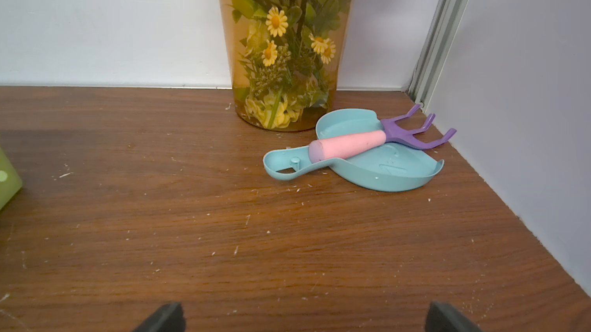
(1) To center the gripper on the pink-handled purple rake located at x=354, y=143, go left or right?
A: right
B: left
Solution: A
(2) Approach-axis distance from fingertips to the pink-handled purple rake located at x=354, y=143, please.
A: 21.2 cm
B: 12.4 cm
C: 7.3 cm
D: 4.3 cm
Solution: A
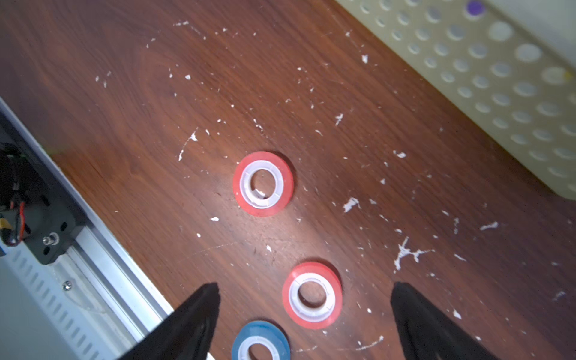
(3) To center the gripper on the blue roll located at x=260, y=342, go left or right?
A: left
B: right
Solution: A
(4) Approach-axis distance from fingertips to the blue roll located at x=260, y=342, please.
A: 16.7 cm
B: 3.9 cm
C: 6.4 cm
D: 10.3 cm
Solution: B
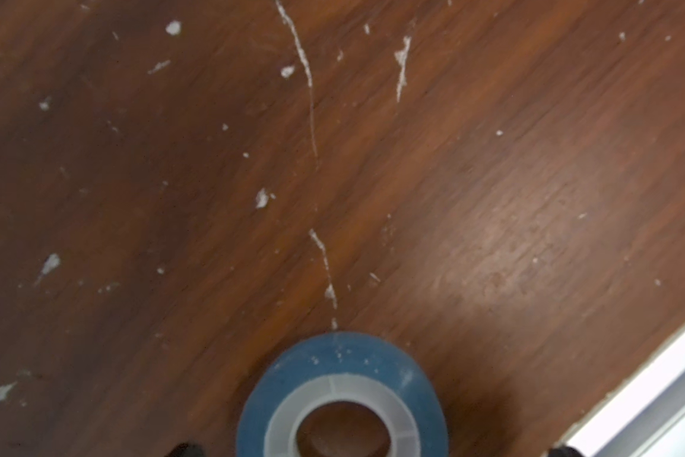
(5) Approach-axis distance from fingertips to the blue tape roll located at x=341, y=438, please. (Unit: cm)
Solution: 0.9 cm
